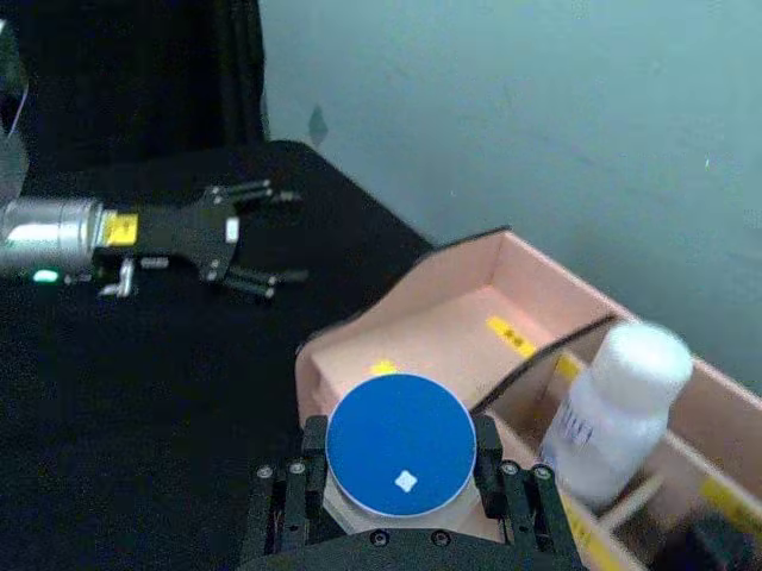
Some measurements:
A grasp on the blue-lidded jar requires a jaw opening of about 1.8 inches.
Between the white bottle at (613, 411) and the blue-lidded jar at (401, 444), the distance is 4.5 inches.
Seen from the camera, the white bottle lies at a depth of 8.2 inches.
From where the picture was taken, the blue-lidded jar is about 5.8 inches away.
